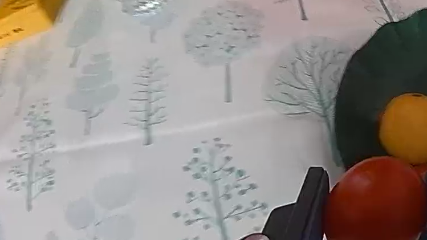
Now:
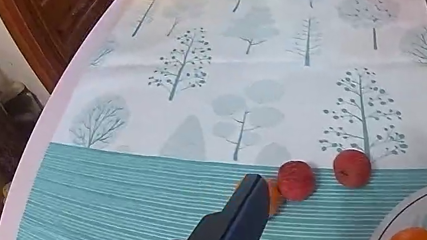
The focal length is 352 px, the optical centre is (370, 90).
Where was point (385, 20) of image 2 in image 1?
[244, 46]
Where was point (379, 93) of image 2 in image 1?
[236, 176]
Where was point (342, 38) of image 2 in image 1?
[188, 89]
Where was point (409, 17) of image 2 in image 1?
[275, 35]
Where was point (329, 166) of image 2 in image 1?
out of view
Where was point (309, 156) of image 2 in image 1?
out of view
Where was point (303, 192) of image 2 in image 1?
out of view
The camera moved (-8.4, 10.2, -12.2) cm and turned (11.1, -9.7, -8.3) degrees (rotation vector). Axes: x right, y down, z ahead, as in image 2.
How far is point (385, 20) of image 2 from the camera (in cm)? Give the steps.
Match in image 1: (244, 46)
Lens distortion: too large to triangulate
Depth by eye ~ 46.5 cm
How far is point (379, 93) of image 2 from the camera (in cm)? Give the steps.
Match in image 1: (236, 176)
Lens distortion: too large to triangulate
Depth by eye ~ 37.9 cm
